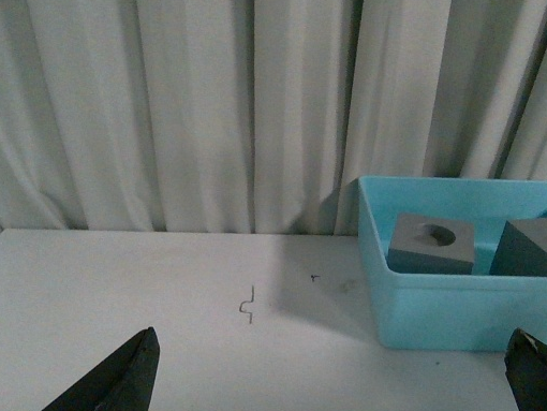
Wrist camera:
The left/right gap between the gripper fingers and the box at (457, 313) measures sixteen centimetres to the right.
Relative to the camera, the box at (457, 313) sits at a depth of forty-two centimetres.
